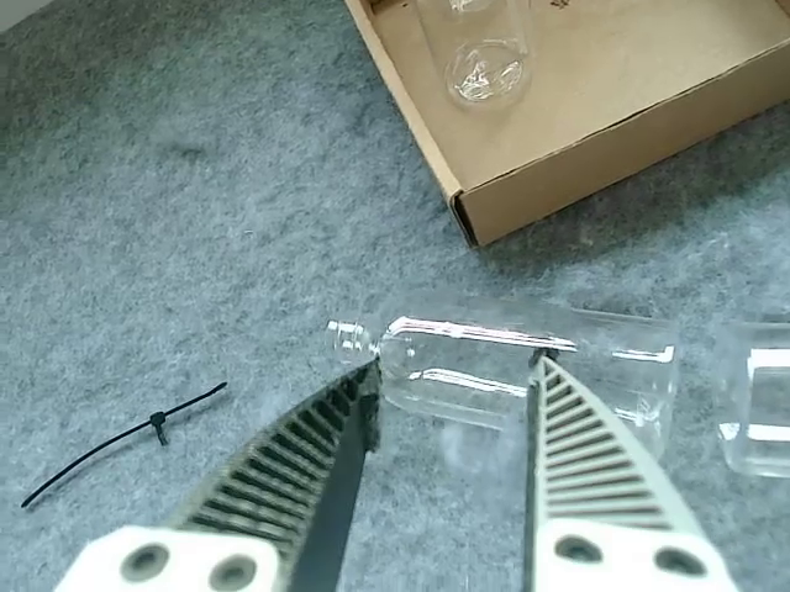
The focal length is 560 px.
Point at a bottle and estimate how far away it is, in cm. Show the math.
Location: (478, 37)
Edges: (431, 53), (531, 53)
Size in the image = 531 - 431 = 100 px
Real size ≈ 4.5 cm
Depth = focal length × real size / size in the image = 560 × 4.5 / 100 = 25.2 cm
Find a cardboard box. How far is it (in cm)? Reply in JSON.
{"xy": [640, 79], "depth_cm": 21.9}
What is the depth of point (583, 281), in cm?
20.1
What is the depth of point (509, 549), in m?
0.18
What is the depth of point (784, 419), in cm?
16.6
